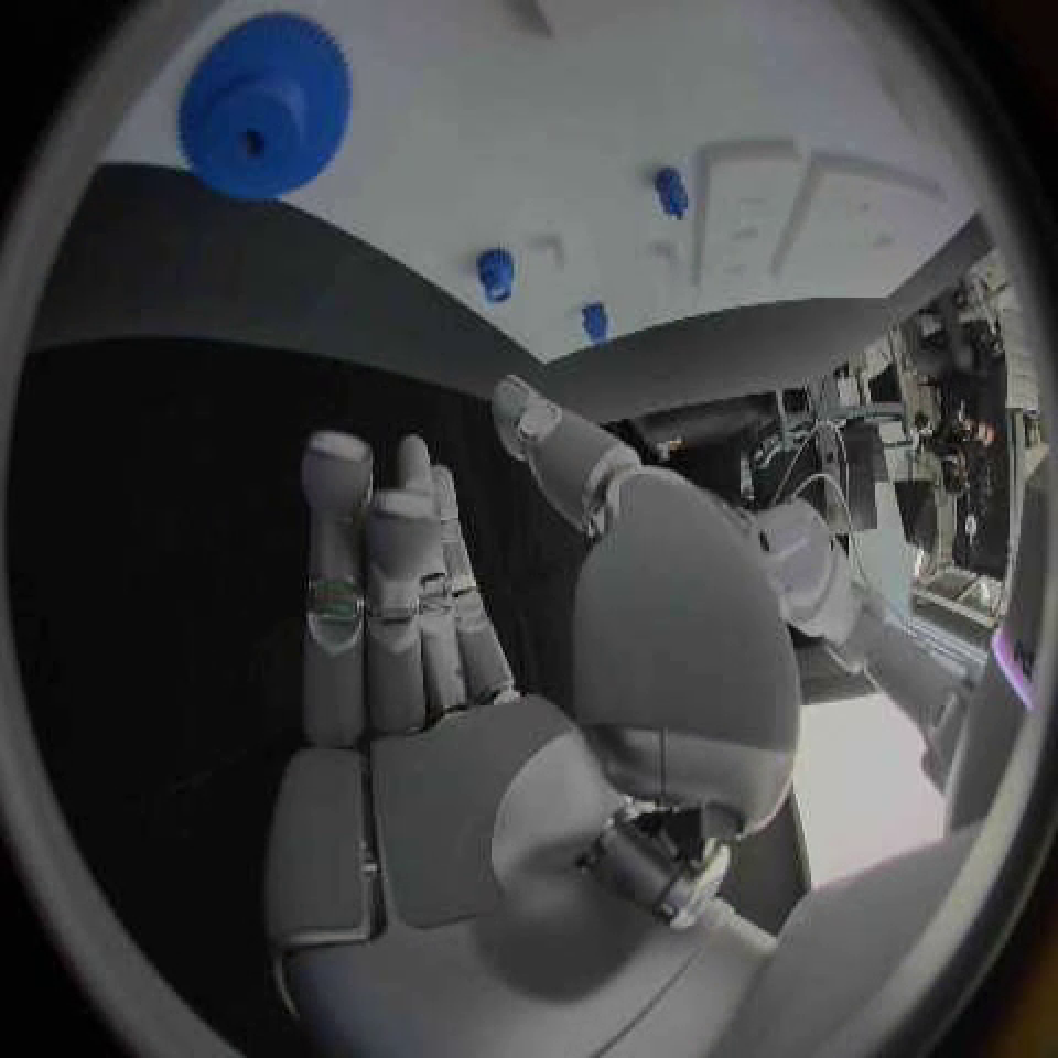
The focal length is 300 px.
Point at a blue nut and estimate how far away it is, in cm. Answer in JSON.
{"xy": [494, 265], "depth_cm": 14.2}
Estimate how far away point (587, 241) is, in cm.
14.3
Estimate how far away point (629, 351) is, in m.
0.32
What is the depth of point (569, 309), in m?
0.21
